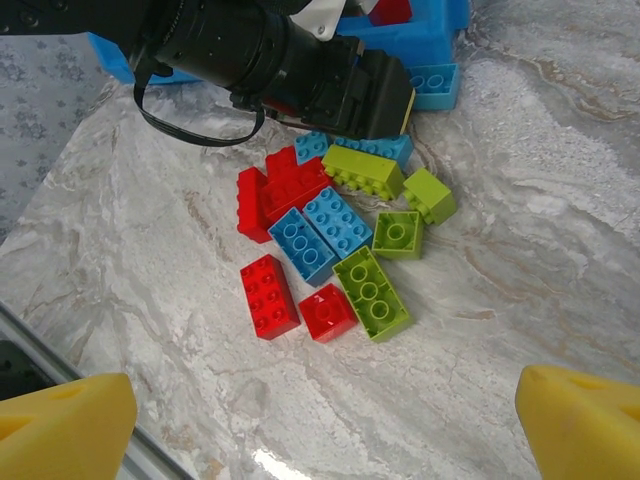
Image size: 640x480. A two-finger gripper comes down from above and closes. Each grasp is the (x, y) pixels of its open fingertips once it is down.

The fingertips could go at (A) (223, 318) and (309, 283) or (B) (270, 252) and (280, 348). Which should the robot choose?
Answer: B

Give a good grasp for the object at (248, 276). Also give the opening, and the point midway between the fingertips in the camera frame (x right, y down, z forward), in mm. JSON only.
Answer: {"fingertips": [[248, 317], [297, 283]], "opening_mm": 53, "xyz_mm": [-41, 51, 330]}

